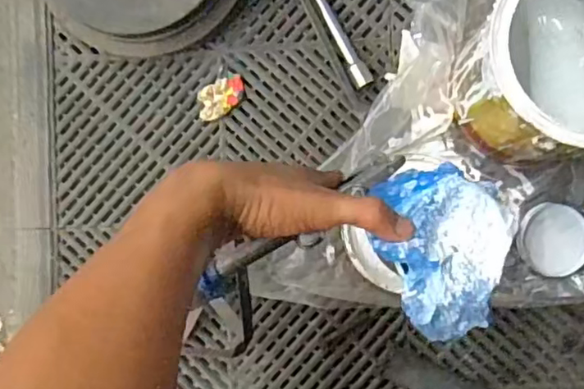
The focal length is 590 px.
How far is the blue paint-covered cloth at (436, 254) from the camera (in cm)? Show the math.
Edge pixels: (444, 163), (444, 342)
True size ≈ 12.1 cm
Apparent size = 342 - 163 = 179 px
Depth = focal length · true size / apparent size = 590 · 12.1 / 179 = 39.9 cm
